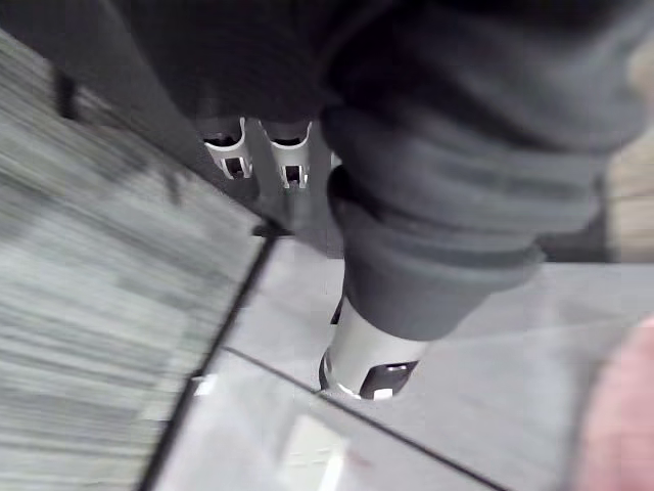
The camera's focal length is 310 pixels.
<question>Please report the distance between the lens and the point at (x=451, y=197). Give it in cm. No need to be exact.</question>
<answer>8</answer>
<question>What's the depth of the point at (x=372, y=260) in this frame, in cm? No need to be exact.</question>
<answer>10</answer>
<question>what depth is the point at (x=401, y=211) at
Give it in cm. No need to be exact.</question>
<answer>8</answer>
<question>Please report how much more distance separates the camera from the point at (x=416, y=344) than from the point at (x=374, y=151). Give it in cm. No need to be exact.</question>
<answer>5</answer>
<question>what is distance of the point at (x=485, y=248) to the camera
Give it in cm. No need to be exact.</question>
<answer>9</answer>
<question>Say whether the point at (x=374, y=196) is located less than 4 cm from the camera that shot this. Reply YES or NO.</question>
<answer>NO</answer>
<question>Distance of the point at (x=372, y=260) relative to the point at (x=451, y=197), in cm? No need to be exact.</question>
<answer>3</answer>
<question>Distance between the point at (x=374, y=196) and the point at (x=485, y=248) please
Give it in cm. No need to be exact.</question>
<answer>4</answer>
